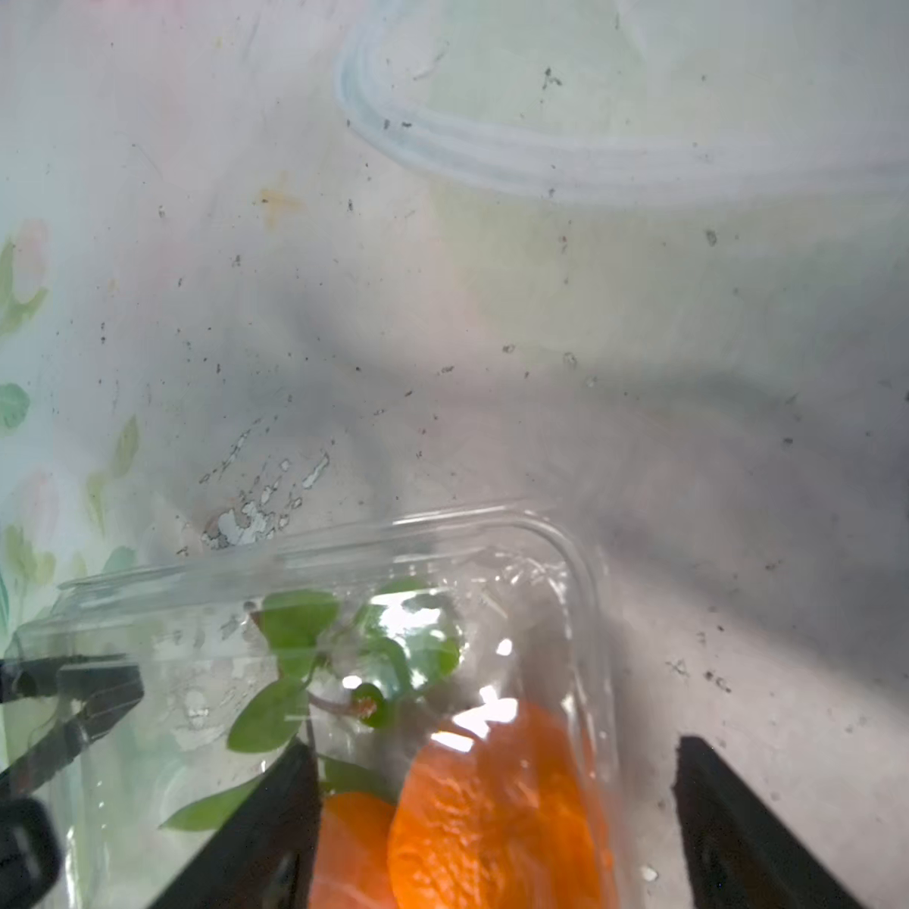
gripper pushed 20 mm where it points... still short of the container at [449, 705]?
Yes
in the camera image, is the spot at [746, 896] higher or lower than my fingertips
Lower
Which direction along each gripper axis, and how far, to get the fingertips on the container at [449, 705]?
Left by 11 mm, down by 44 mm and forward by 49 mm
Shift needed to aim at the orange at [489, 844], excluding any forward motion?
Right by 1 mm and down by 33 mm
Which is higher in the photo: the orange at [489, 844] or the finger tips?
The finger tips
